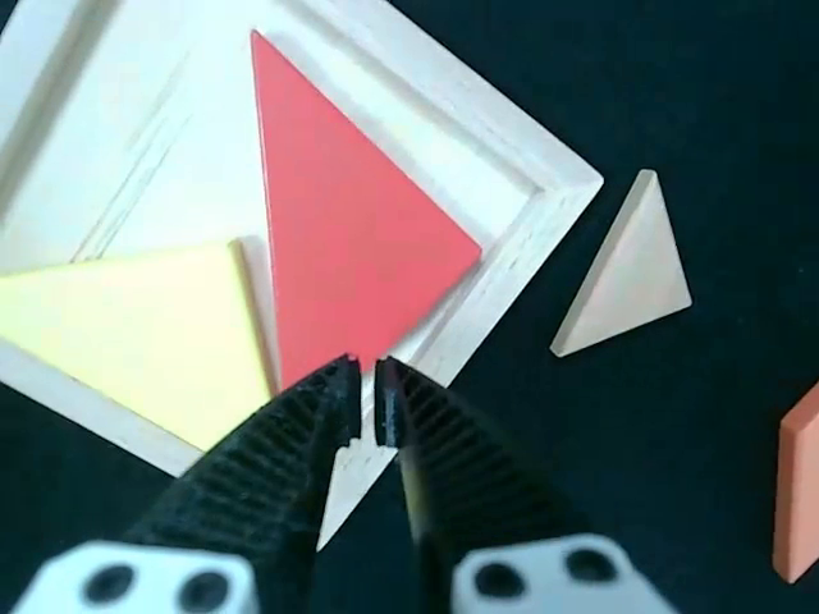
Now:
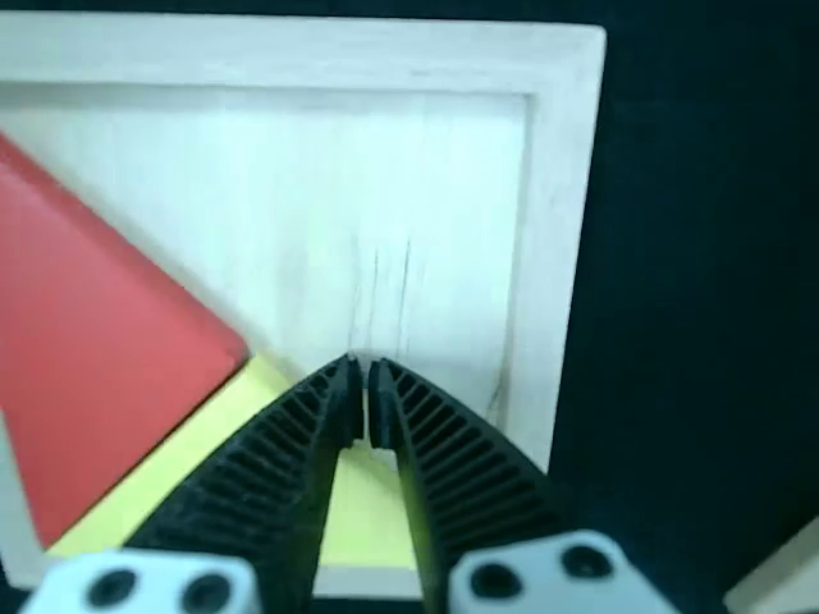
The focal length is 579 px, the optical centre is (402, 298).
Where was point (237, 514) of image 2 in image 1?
on the gripper
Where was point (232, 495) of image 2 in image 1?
on the gripper
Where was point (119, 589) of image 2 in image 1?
on the gripper
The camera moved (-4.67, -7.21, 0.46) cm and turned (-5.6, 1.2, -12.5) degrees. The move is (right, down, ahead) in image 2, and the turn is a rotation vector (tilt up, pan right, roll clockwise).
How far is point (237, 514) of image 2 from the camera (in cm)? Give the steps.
In image 1: it moves with the camera, so can't triangulate
Depth ≈ 8.5 cm
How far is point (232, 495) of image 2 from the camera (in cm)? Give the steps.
In image 1: it moves with the camera, so can't triangulate
Depth ≈ 8.9 cm
